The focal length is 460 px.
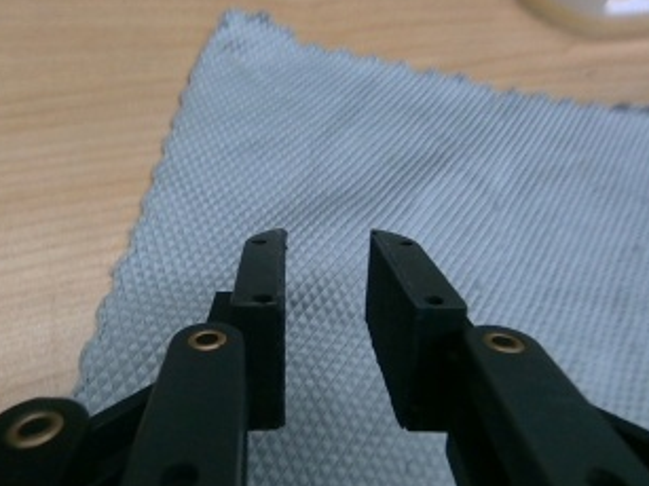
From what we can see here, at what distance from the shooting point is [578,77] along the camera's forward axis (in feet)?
0.81

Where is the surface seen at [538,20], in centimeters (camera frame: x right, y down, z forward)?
(12.2, -12.8, 27.3)

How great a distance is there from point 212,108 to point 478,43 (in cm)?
14.8

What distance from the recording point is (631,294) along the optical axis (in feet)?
0.57

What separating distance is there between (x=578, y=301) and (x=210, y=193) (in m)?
0.14

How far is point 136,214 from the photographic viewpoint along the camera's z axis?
154 millimetres

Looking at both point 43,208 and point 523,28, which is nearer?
point 43,208

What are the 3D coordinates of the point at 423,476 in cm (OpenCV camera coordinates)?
(2.6, 6.1, 12.2)

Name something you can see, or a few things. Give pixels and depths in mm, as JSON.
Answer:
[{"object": "grey cloth", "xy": [470, 220], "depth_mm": 178}]

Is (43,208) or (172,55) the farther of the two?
(172,55)

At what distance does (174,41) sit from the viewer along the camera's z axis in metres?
0.20

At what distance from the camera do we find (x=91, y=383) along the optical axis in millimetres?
122

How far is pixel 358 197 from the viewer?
0.17 meters

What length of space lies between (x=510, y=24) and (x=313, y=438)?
24.6cm

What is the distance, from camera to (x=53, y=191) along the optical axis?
15.1 cm

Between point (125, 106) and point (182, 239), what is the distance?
6.7cm

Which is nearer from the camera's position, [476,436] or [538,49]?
[476,436]

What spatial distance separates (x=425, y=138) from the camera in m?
0.19
